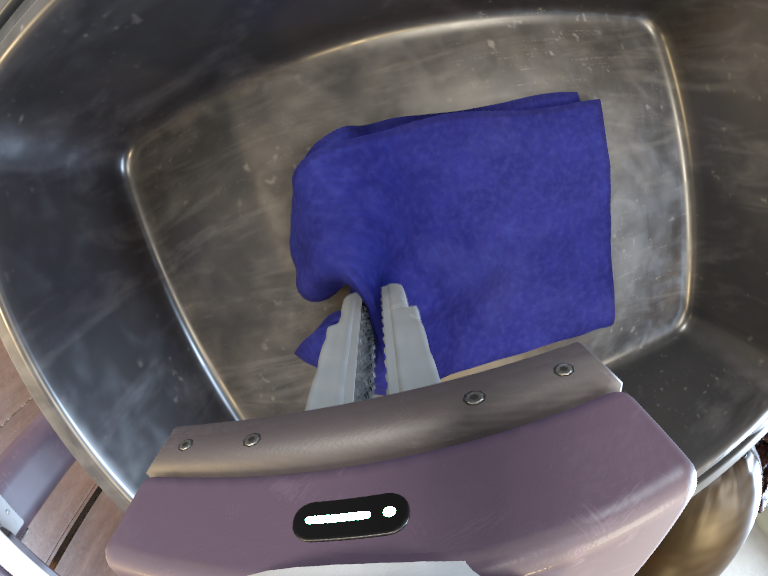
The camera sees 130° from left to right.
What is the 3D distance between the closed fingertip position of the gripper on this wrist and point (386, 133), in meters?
0.105

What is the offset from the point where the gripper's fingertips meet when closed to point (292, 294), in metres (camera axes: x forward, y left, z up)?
(0.075, 0.069, 0.006)

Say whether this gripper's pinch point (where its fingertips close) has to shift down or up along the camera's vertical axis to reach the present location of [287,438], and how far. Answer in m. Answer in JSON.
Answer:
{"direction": "down", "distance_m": 0.021}

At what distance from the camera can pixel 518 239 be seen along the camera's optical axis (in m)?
0.242

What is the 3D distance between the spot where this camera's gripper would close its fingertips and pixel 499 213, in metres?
0.120

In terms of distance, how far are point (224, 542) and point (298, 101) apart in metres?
0.248

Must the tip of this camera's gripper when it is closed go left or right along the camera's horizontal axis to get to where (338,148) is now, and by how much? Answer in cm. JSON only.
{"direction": "left", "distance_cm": 2.2}

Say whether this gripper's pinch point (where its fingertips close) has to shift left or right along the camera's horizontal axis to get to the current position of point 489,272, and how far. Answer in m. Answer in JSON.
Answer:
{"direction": "right", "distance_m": 0.079}

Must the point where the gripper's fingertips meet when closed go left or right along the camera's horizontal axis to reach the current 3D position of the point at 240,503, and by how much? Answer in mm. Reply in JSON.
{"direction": "left", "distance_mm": 23}

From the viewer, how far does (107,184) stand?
0.647 ft

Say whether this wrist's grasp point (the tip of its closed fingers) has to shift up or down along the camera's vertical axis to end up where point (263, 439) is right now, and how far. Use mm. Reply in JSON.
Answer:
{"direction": "down", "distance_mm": 23}

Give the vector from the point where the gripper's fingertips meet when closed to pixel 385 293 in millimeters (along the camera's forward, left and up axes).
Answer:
(-16, -4, 9)

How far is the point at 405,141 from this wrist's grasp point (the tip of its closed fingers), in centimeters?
10.5

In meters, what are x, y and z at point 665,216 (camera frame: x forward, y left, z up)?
(0.246, -0.276, 0.070)

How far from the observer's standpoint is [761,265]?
0.177 meters

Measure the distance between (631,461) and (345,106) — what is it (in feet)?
0.803

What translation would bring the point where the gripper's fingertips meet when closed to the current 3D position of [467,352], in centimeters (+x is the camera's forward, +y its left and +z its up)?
(7.3, -6.9, -4.0)

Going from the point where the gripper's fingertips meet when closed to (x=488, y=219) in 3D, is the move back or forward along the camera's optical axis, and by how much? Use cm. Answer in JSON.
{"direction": "forward", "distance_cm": 4.8}

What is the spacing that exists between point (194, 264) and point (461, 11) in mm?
287

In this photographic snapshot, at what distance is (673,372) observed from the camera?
25.4 cm
